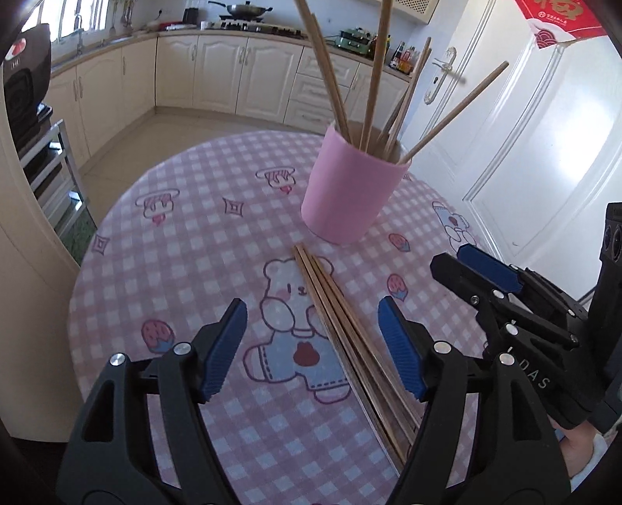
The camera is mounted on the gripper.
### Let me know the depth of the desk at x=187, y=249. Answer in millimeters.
201 mm

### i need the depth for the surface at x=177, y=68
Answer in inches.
51.6 in

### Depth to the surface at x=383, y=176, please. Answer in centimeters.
18.7 cm

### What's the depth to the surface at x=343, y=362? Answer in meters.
0.175 m

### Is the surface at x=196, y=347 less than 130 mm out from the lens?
yes

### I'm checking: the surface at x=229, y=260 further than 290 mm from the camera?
no

